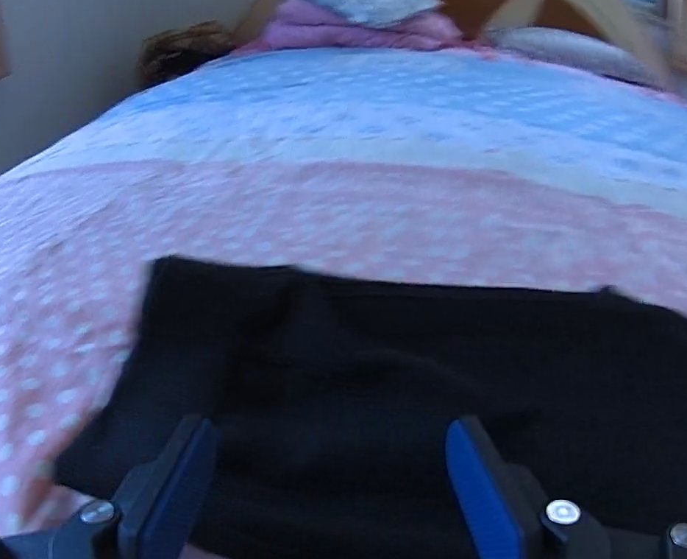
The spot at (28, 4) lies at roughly 1032 mm from the camera.
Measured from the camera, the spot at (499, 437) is 160 mm away.
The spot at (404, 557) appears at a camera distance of 120 mm.
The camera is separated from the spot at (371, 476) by 145 mm.
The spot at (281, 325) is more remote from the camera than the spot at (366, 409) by 27 mm.
